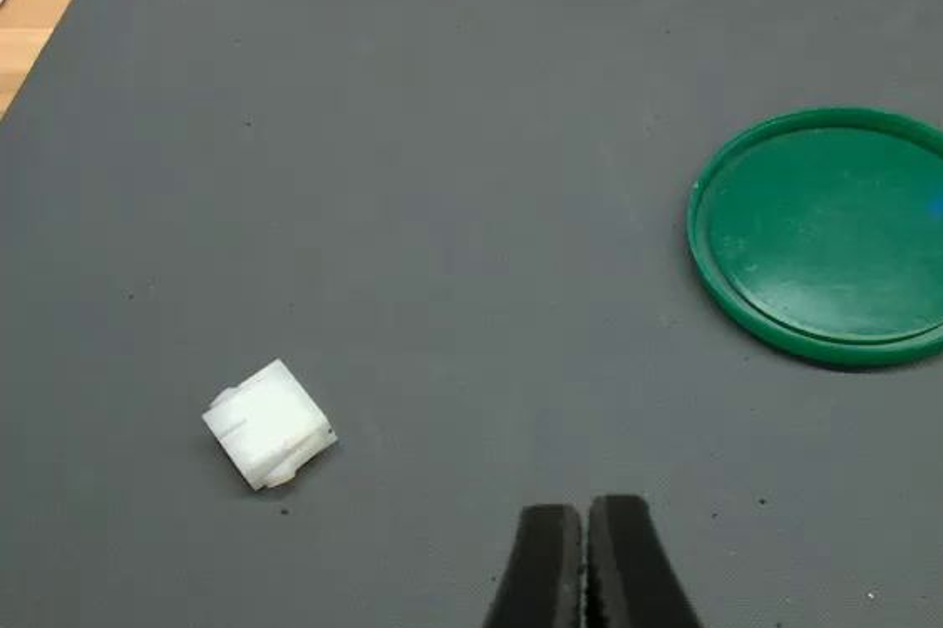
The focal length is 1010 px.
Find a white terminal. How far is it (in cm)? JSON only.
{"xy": [270, 422], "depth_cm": 25.3}
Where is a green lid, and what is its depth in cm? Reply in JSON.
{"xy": [855, 231], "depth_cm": 27.8}
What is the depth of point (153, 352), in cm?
28.7
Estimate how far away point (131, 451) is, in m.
0.27
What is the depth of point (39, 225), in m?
0.32
